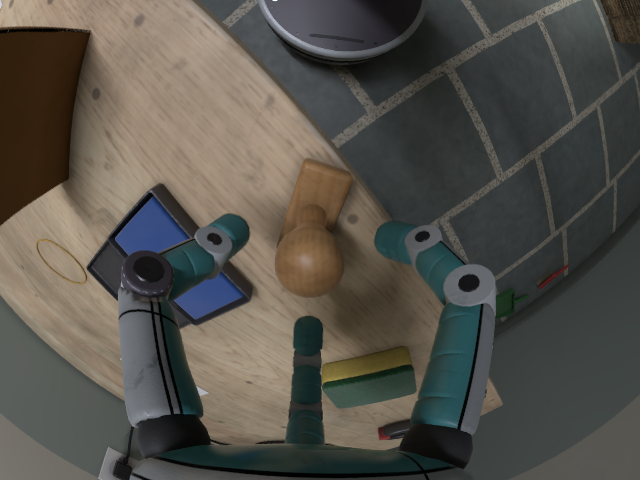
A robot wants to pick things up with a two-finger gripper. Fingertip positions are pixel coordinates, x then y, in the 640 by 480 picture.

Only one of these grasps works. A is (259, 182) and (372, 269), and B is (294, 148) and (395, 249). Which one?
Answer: A

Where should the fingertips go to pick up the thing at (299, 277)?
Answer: [[257, 237], [363, 242]]

